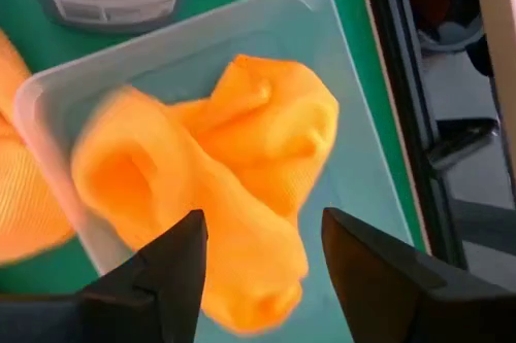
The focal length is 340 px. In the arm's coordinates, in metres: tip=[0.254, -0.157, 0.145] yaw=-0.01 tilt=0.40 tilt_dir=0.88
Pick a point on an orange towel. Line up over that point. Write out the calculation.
Orange towel: pixel (222, 183)
Spot straight below the gripper: (219, 203)
Error right in the image ≈ 0.001 m
Error up in the image ≈ 0.010 m
Image right, in the arm's axes = (cos(yaw), sin(yaw)) = (cos(-0.01), sin(-0.01)) = (1.000, -0.010)
Image up, in the arm's axes = (-sin(yaw), cos(yaw)) = (0.010, 1.000)
Move = error right × image right + error up × image up = 0.001 × (1.000, -0.010) + 0.010 × (0.010, 1.000) = (0.001, 0.010) m
Target = tip + move = (0.254, -0.157) + (0.001, 0.010) = (0.255, -0.147) m
Length of the move = √(0.001² + 0.010²) = 0.010 m
Lined up before moving (within 0.02 m)? 0.010 < 0.02, so yes
